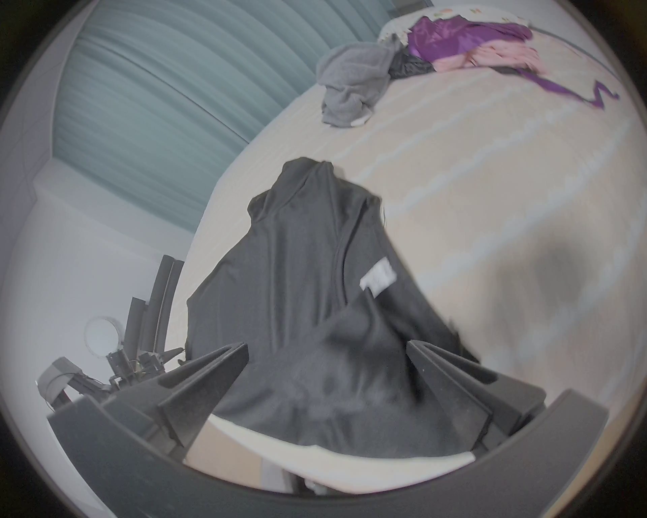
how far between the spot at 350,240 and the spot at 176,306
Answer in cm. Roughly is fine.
89
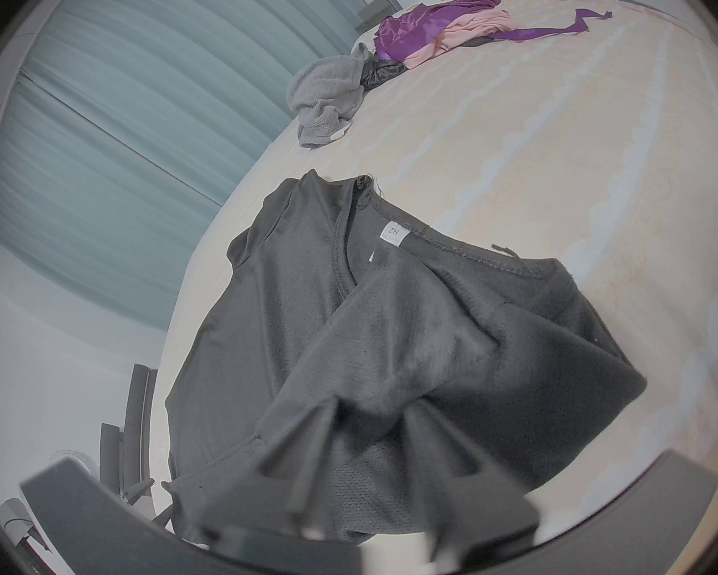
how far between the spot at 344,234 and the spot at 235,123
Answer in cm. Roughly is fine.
153
